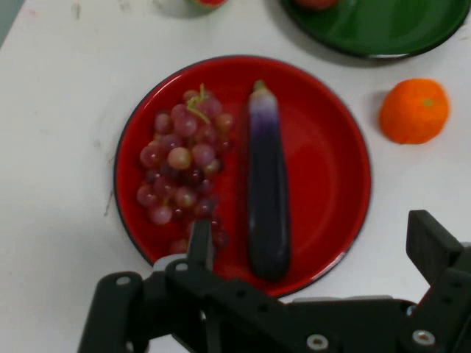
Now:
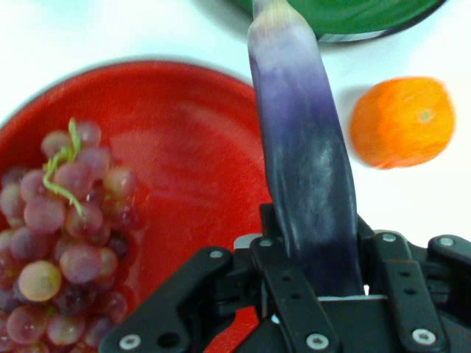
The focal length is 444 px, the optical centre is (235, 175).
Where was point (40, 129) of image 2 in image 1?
[183, 88]
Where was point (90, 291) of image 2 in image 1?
[203, 177]
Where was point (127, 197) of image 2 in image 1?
[229, 132]
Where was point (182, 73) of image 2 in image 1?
[273, 63]
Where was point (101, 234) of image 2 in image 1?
[213, 147]
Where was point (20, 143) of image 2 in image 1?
[169, 94]
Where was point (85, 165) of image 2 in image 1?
[210, 104]
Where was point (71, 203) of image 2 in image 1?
[202, 121]
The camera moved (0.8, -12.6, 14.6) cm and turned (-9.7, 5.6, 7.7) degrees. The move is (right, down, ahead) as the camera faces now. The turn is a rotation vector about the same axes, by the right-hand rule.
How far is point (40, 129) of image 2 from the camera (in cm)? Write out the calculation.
In image 1: (183, 88)
Lens distortion: small
Corrected for the turn = (183, 88) rotated by (9.7, -5.6, -7.7) degrees = (117, 16)
Shift in y = 16 − 129 = -113 px
Pixels from centre = 16 − 175 = -159 px
Depth = (focal length × move down − pixels from centre × move ahead) / shift = (444 × (-12.6) − (-159) × 14.6) / (-113) = (-5594.4 − (-2321.4)) / (-113) = -3273 / (-113) = 29.0 cm
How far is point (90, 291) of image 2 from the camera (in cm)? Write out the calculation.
In image 1: (203, 177)
Lens distortion: small
Corrected for the turn = (203, 177) rotated by (9.7, -5.6, -7.7) degrees = (154, 108)
Shift in y = 108 − 291 = -183 px
Pixels from centre = 108 − 175 = -67 px
Depth = (focal length × move down − pixels from centre × move ahead) / shift = (444 × (-12.6) − (-67) × 14.6) / (-183) = (-5594.4 − (-978.2)) / (-183) = -4616.2 / (-183) = 25.2 cm
